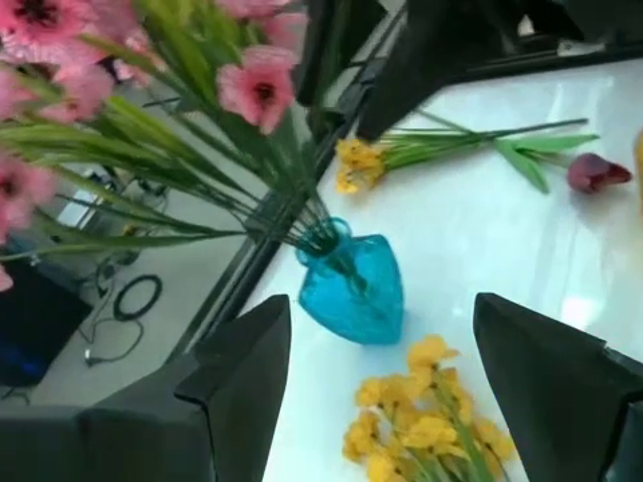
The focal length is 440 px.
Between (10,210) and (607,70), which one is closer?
(10,210)

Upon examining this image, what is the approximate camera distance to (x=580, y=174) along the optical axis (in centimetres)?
38.1

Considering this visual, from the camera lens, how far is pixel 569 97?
49.7 cm

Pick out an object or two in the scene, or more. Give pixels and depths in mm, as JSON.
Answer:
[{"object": "yellow spray", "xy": [425, 400], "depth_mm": 293}]

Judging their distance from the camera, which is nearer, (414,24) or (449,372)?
(414,24)

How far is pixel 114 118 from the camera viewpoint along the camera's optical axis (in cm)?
21.0

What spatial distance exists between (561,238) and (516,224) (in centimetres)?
4.5

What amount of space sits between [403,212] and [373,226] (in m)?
0.04

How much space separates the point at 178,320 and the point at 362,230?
178.1 centimetres

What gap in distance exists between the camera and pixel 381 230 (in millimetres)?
495

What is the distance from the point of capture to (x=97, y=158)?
21.6cm

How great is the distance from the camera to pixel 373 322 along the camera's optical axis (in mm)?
347

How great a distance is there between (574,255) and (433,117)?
0.30 m

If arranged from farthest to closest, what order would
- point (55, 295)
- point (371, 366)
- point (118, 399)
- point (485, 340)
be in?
point (55, 295)
point (371, 366)
point (485, 340)
point (118, 399)

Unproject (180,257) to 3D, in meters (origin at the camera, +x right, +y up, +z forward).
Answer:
(-0.784, -0.094, 2.453)

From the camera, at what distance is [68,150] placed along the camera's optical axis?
20.4 centimetres

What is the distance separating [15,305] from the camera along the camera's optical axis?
7.514ft

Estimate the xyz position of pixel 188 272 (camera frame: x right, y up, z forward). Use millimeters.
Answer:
(-700, -167, 2320)
